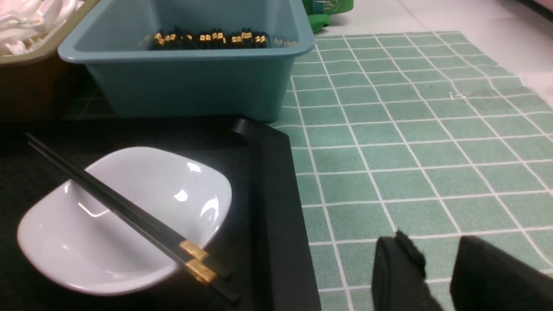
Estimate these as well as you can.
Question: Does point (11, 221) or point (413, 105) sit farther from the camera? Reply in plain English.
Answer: The farther one is point (413, 105).

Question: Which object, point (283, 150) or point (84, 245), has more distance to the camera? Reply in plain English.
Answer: Point (283, 150) is deeper.

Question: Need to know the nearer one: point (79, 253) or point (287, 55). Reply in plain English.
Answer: Point (79, 253) is the nearer one.

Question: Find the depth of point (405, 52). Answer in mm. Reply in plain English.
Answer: Roughly 591 millimeters.

